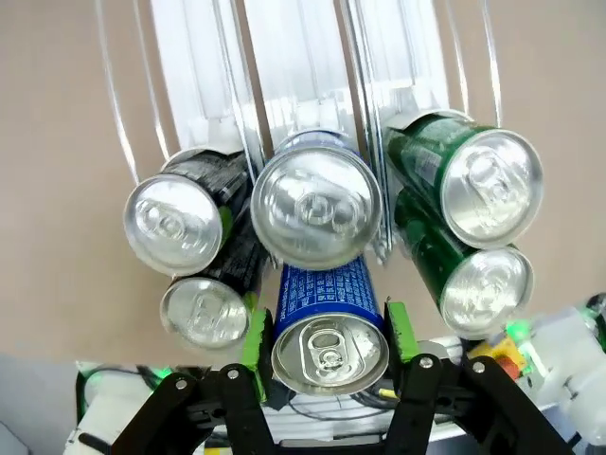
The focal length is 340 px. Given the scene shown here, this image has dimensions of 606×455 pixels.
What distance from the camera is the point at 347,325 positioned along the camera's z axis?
0.451ft

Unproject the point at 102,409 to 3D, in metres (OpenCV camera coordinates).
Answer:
(-0.350, 0.311, 0.472)

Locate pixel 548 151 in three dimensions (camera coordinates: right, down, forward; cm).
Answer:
(22.7, -7.4, 25.3)

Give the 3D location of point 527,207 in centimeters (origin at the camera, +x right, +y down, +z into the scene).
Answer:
(10.0, -1.1, 12.9)

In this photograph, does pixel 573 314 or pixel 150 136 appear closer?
pixel 150 136

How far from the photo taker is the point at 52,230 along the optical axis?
0.994 feet

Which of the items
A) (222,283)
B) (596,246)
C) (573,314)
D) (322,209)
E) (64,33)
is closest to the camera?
(322,209)

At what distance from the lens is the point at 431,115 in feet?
0.657

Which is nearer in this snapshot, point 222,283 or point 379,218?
point 379,218

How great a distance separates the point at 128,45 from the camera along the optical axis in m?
0.231

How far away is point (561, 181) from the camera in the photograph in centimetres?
26.2

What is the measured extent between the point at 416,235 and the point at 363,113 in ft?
0.332

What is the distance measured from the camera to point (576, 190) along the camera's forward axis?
265mm

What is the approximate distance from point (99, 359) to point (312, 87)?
410 mm

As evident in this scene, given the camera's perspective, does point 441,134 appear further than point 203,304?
No

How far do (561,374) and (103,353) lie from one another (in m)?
0.666

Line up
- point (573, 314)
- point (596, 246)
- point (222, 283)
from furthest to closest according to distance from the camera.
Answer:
point (573, 314) > point (596, 246) > point (222, 283)

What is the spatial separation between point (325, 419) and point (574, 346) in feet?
1.550

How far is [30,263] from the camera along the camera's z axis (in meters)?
0.322

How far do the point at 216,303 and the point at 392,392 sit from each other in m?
0.437

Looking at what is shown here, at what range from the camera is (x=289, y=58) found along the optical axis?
23.1cm

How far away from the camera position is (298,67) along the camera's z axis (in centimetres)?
23.3

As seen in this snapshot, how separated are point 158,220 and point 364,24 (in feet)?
0.644
